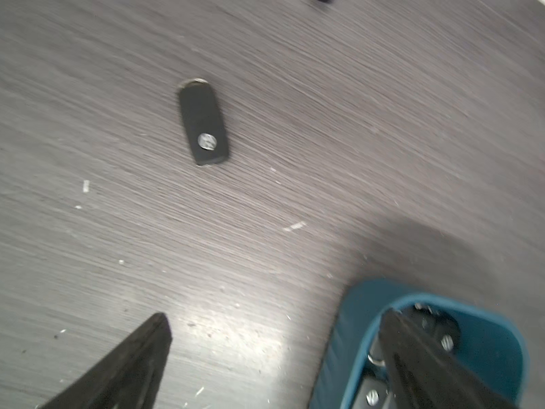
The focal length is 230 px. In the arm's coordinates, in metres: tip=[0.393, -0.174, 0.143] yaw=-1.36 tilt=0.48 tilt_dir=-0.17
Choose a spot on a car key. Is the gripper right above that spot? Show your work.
Car key: pixel (202, 122)
Spot straight below the gripper: (246, 250)
Offset right in the picture ≈ -0.037 m
Offset up in the picture ≈ 0.107 m
Picture right, in the arm's axes = (cos(yaw), sin(yaw)) = (cos(-1.36), sin(-1.36)) = (0.209, -0.978)
Picture up, in the arm's axes = (-sin(yaw), cos(yaw)) = (0.978, 0.209)
Move = offset right × picture right + offset up × picture up = -0.037 × (0.209, -0.978) + 0.107 × (0.978, 0.209) = (0.097, 0.059) m
Target = tip + move = (0.393, -0.174) + (0.097, 0.059) = (0.490, -0.115) m
Length of the move = √(0.097² + 0.059²) = 0.114 m
Lined up (within 0.02 m)? 0.114 ≥ 0.02, so no
